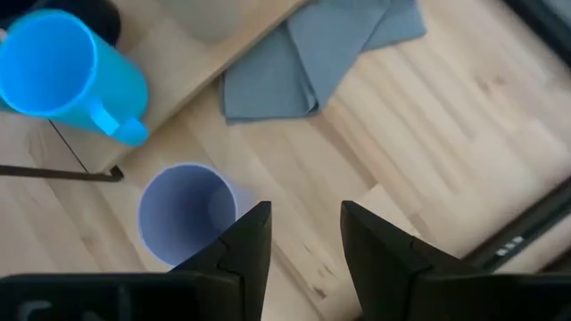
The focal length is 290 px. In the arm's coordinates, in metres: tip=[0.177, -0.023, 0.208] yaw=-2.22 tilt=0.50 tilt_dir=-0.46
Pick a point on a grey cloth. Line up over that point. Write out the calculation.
Grey cloth: at (280, 83)
Going straight down, the gripper lands at: (313, 205)
Gap right in the image ≈ -0.038 m
Gap up in the image ≈ 0.142 m
Image right, in the arm's axes = (cos(yaw), sin(yaw)) = (cos(-2.22), sin(-2.22)) = (-0.605, -0.797)
Image up, in the arm's axes = (-sin(yaw), cos(yaw)) = (0.797, -0.605)
Move = gap right × image right + gap up × image up = -0.038 × (-0.605, -0.797) + 0.142 × (0.797, -0.605) = (0.136, -0.056) m
Goal = tip + move = (0.177, -0.023) + (0.136, -0.056) = (0.313, -0.079) m
Distance to move = √(0.136² + (-0.056)²) = 0.147 m
Lined up already (within 0.02 m)? 0.147 ≥ 0.02, so no
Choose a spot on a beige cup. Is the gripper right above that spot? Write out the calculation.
Beige cup: at (207, 17)
Going straight down, the gripper lands at: (313, 205)
Gap right in the image ≈ -0.115 m
Gap up in the image ≈ 0.206 m
Image right, in the arm's axes = (cos(yaw), sin(yaw)) = (cos(-2.22), sin(-2.22)) = (-0.605, -0.797)
Image up, in the arm's axes = (-sin(yaw), cos(yaw)) = (0.797, -0.605)
Move = gap right × image right + gap up × image up = -0.115 × (-0.605, -0.797) + 0.206 × (0.797, -0.605) = (0.234, -0.033) m
Goal = tip + move = (0.177, -0.023) + (0.234, -0.033) = (0.411, -0.056) m
Distance to move = √(0.234² + (-0.033)²) = 0.236 m
Lined up (within 0.02 m)? 0.236 ≥ 0.02, so no
